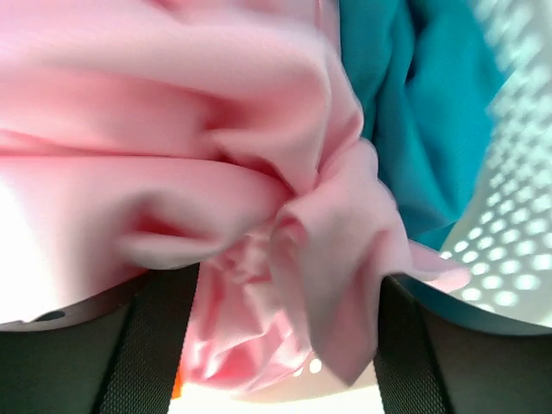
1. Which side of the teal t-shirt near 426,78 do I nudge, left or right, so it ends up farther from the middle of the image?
left
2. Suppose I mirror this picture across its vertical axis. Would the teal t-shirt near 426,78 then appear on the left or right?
left
